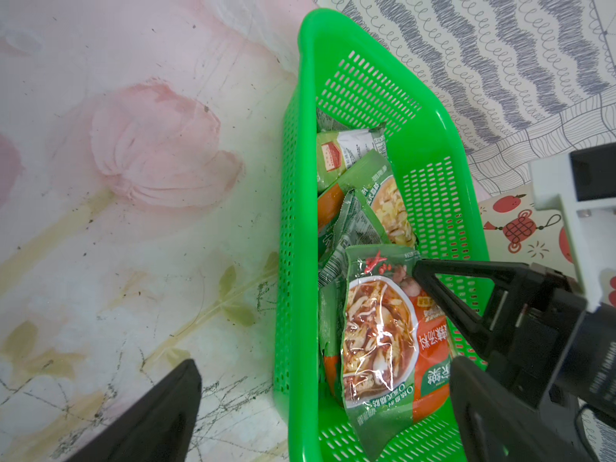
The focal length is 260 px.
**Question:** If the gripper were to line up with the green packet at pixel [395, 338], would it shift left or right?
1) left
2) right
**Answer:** 2

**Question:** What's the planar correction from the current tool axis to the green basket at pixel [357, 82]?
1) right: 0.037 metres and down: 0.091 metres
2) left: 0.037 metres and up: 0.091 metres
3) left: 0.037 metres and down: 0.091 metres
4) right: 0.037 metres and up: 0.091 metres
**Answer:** 4

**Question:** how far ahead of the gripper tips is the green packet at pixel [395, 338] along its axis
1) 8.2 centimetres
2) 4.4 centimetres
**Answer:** 1

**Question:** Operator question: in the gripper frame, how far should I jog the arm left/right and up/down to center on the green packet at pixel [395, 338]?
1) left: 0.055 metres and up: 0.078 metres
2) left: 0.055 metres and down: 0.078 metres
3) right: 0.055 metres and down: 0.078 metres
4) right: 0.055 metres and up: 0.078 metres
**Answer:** 3

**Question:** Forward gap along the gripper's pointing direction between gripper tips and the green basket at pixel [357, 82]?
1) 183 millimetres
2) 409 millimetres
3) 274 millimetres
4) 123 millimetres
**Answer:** 3

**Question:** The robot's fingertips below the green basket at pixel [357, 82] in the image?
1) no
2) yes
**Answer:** 2

